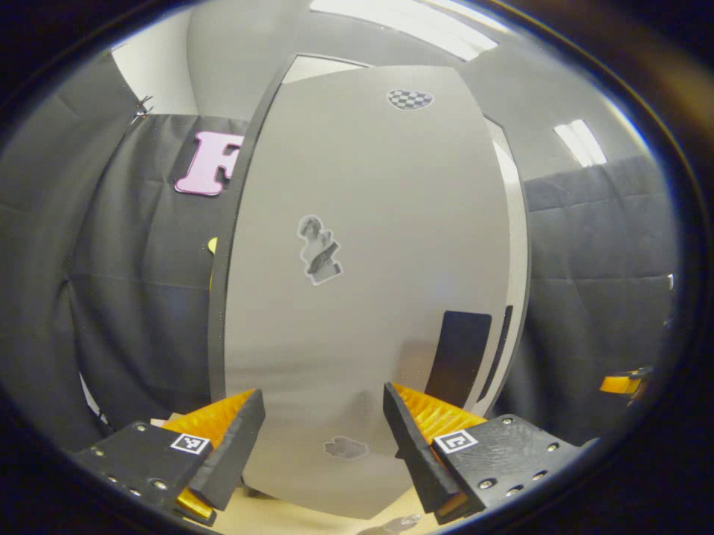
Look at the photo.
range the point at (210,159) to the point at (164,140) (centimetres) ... 26
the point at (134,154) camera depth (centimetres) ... 52
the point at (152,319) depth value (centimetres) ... 55
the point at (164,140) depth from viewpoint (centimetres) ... 59
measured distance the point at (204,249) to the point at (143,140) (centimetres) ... 64
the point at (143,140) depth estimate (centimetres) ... 53
